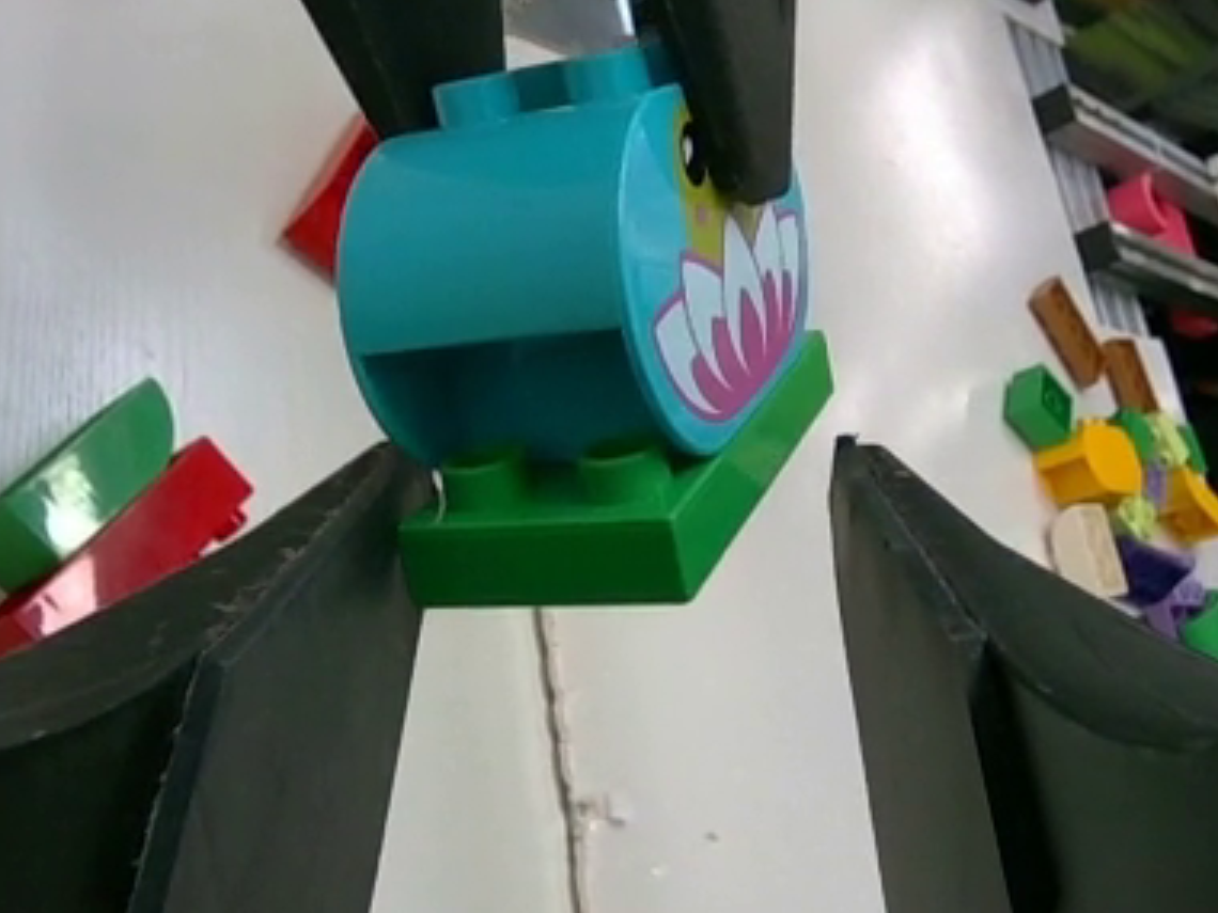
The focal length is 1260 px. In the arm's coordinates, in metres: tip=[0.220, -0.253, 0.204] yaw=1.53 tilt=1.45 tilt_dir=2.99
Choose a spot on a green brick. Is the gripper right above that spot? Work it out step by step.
Green brick: at (620, 526)
Spot straight below the gripper: (628, 475)
Offset right in the picture ≈ -0.015 m
Offset up in the picture ≈ -0.016 m
Picture right, in the arm's axes = (cos(yaw), sin(yaw)) = (cos(1.53), sin(1.53)) = (0.041, 0.999)
Picture up, in the arm's axes = (-sin(yaw), cos(yaw)) = (-0.999, 0.041)
Move = offset right × picture right + offset up × picture up = -0.015 × (0.041, 0.999) + (-0.016) × (-0.999, 0.041) = (0.015, -0.016) m
Goal = tip + move = (0.220, -0.253) + (0.015, -0.016) = (0.235, -0.269) m
Length of the move = √(0.015² + (-0.016)²) = 0.022 m
Lined up (within 0.02 m)? 0.022 ≥ 0.02, so no
